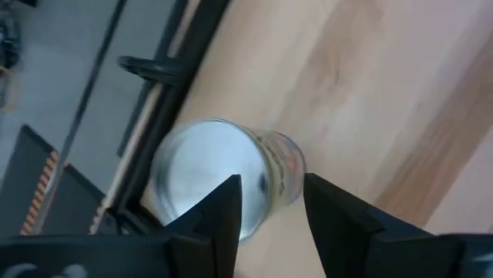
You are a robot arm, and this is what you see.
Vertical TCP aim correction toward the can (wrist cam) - Up.
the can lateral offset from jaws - Left by 27 millimetres.
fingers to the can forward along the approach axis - 11 millimetres.
